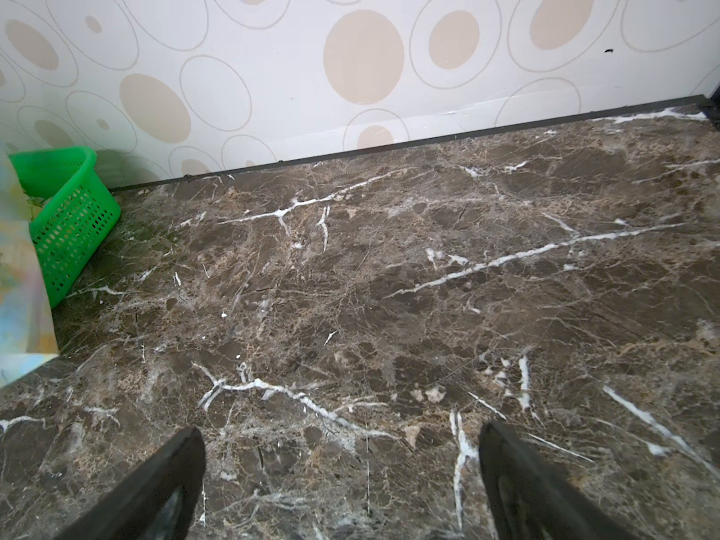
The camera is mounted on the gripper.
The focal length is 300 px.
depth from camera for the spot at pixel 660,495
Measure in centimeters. about 20.7 centimeters
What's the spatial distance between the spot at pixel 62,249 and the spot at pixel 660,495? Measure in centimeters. about 65.5 centimeters
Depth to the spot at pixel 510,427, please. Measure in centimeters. about 23.9 centimeters
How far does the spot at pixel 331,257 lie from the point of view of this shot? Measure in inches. about 14.1 inches
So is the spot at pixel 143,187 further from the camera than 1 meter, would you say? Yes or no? no
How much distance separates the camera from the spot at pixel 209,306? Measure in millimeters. about 355 millimeters
